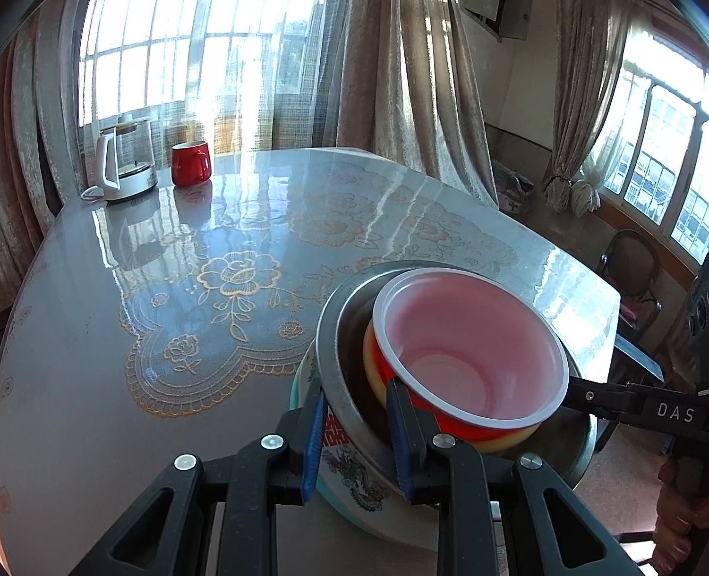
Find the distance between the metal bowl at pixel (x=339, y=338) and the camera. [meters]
It's 0.136 m away.

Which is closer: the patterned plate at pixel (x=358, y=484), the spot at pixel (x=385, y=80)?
The patterned plate at pixel (x=358, y=484) is nearer the lens.

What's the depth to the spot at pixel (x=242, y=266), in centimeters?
Roughly 31.1 cm.

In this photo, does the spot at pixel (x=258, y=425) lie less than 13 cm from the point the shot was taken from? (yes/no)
No.

